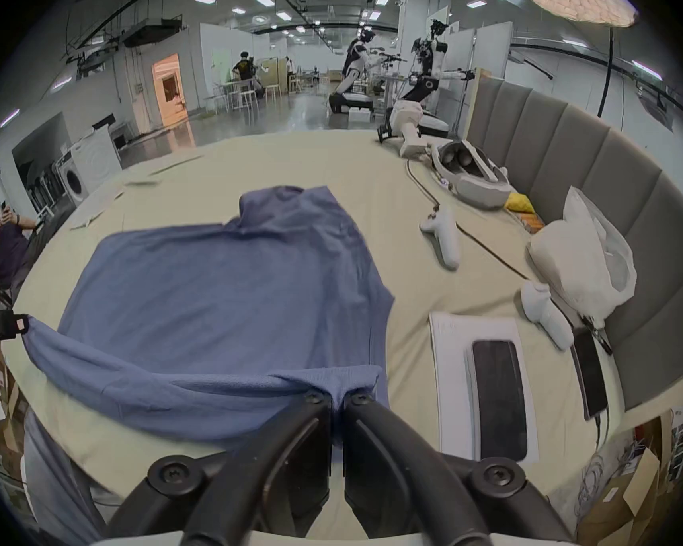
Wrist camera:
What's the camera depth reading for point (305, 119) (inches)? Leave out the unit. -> 113.5
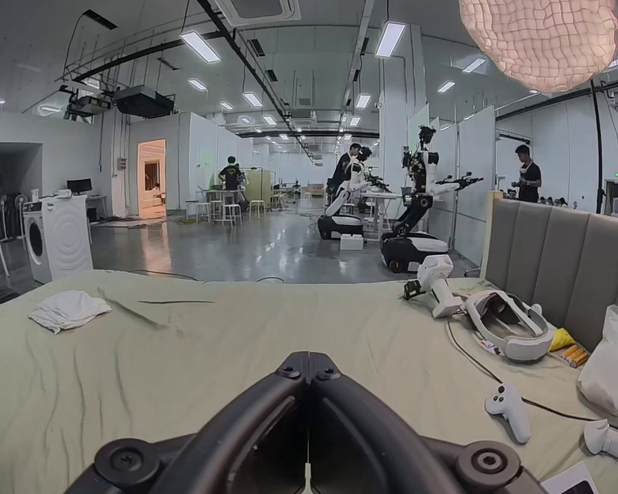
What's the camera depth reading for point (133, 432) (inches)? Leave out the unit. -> 11.4
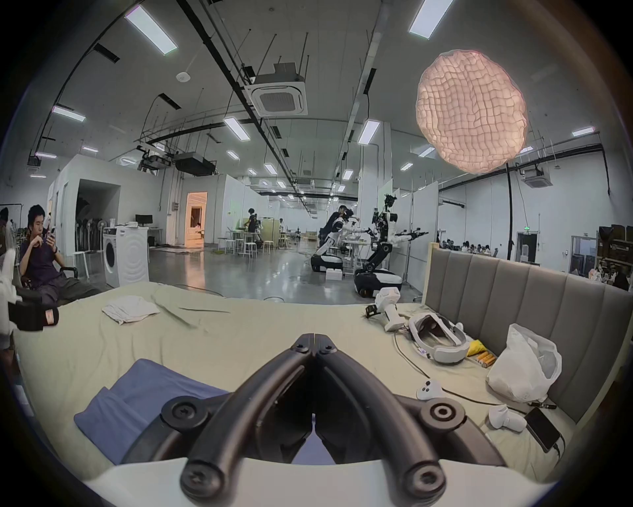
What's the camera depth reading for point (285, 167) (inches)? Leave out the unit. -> 287.3
